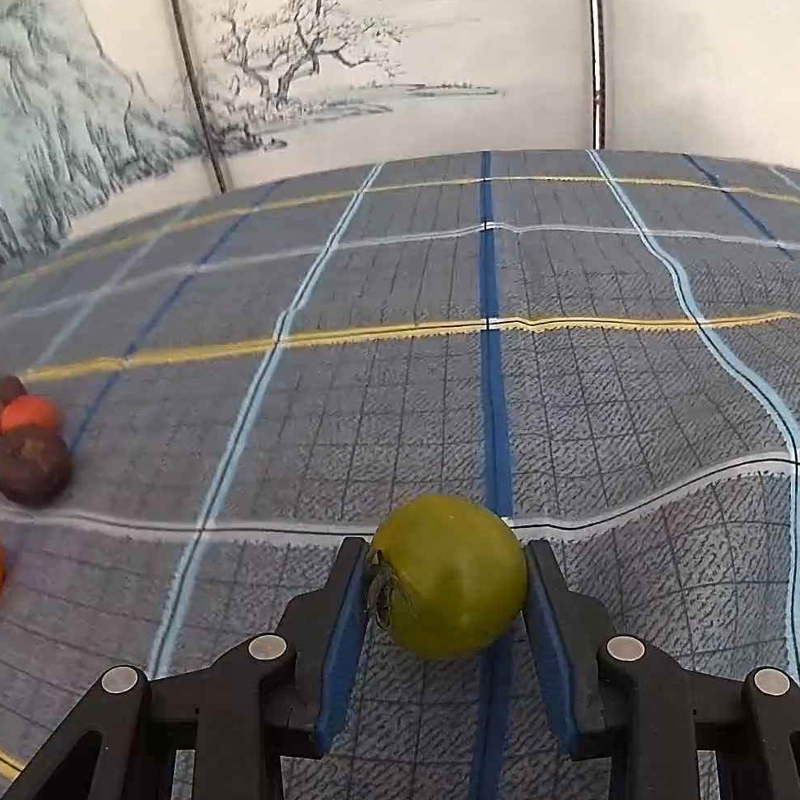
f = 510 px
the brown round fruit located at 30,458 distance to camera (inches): 7
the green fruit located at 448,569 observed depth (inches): 4
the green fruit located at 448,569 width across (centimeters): 3
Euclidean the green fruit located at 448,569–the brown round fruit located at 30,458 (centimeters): 20
